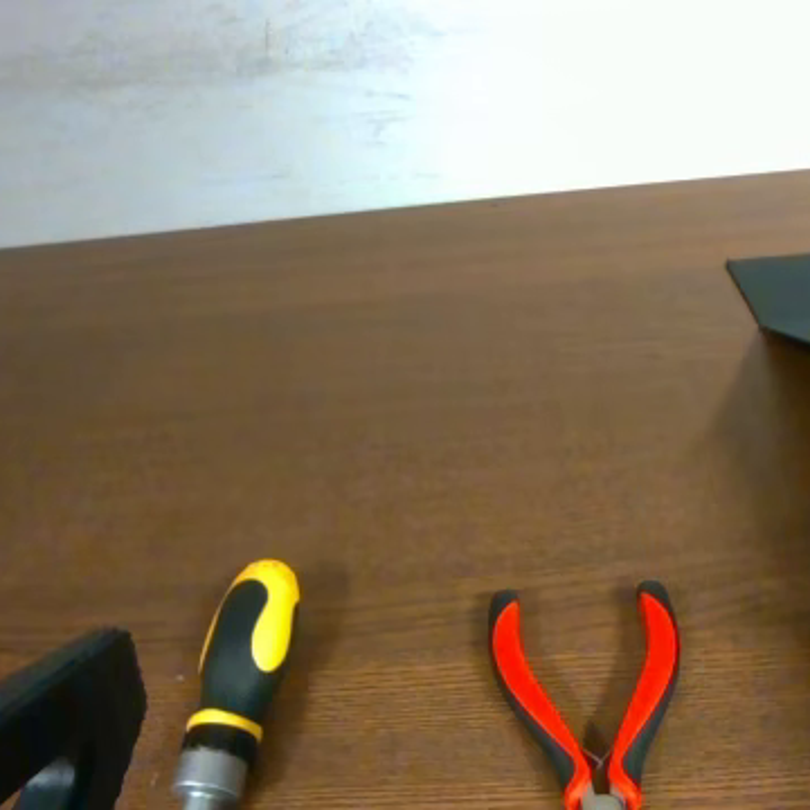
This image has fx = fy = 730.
If the screwdriver at (250, 631) were pushed toward the left edge of the photo, would it get horizontally farther from the red-orange-handled pliers at (525, 694)?
a: yes
b: no
a
Suppose this photo were printed on window glass so it reads correctly from indoors. Seen from indoors, is the screwdriver at (250, 631) to the left or right of the red-orange-handled pliers at (525, 694)?
a: left
b: right
a
